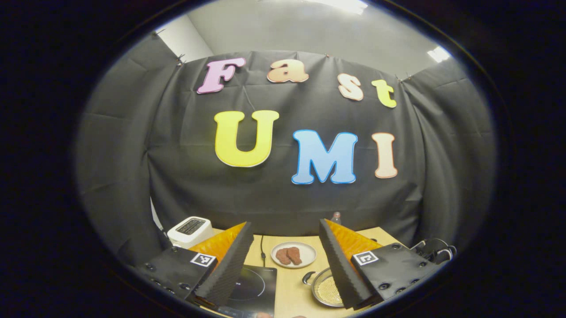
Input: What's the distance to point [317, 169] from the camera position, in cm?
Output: Roughly 70.0 cm.
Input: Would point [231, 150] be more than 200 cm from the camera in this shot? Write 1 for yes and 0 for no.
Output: 0
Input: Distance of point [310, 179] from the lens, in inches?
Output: 27.8 in.
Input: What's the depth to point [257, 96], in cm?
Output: It's roughly 70.6 cm from the lens.
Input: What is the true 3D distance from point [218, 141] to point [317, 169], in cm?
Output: 54.5 cm
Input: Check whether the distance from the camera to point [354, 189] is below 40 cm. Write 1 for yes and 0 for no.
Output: 0
